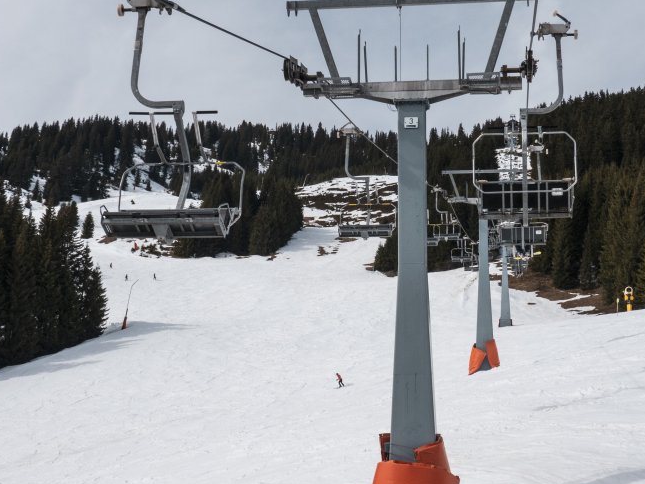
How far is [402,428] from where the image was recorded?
23.3 ft

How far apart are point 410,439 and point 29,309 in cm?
4444

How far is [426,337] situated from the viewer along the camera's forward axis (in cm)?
725

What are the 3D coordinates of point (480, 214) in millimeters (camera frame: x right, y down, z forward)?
(4798, -840, 19224)

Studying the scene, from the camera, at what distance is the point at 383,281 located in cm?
7063

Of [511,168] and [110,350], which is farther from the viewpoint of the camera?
[110,350]

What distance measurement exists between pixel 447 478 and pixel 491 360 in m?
16.3

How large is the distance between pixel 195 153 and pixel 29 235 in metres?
45.9

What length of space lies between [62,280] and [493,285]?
3625 centimetres

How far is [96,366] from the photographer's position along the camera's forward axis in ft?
120

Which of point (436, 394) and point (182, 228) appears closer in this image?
point (182, 228)

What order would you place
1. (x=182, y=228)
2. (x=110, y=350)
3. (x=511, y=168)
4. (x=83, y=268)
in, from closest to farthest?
1. (x=182, y=228)
2. (x=511, y=168)
3. (x=110, y=350)
4. (x=83, y=268)

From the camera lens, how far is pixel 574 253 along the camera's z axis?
70.5m

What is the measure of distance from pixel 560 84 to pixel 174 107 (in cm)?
560

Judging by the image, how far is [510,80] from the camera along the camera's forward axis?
7491 mm

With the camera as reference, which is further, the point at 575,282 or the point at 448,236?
the point at 575,282

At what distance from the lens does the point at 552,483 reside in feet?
27.9

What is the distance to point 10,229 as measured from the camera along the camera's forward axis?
6842 cm

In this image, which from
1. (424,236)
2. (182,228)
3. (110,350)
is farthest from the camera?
(110,350)

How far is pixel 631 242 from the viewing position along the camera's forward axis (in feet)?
193

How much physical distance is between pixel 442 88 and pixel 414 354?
3137mm

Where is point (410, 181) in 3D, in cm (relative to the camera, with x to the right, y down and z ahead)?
(105, -72, 754)

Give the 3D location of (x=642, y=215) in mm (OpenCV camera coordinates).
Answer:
(31116, -2589, 60776)
